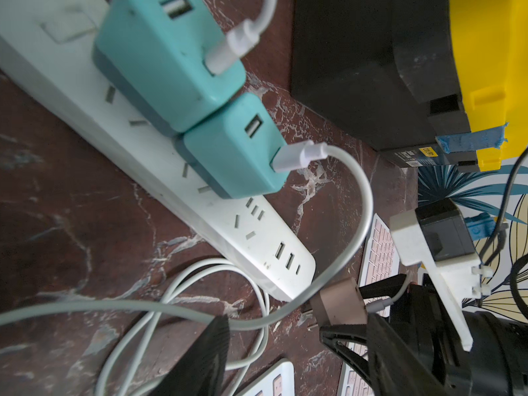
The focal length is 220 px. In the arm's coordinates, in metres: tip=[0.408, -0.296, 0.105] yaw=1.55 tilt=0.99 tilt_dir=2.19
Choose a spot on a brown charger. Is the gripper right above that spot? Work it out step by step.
Brown charger: pixel (340, 302)
Where the gripper would land: (199, 282)
Gap right in the picture ≈ 0.110 m
Gap up in the picture ≈ -0.033 m
Picture right, in the arm's axes = (cos(yaw), sin(yaw)) = (cos(1.55), sin(1.55)) = (0.021, 1.000)
Picture up, in the arm's axes = (-sin(yaw), cos(yaw)) = (-1.000, 0.021)
Move = gap right × picture right + gap up × picture up = 0.110 × (0.021, 1.000) + (-0.033) × (-1.000, 0.021) = (0.035, 0.109) m
Target = tip + move = (0.408, -0.296) + (0.035, 0.109) = (0.443, -0.187) m
Length of the move = √(0.035² + 0.109²) = 0.114 m
Lined up (within 0.02 m)? 0.114 ≥ 0.02, so no
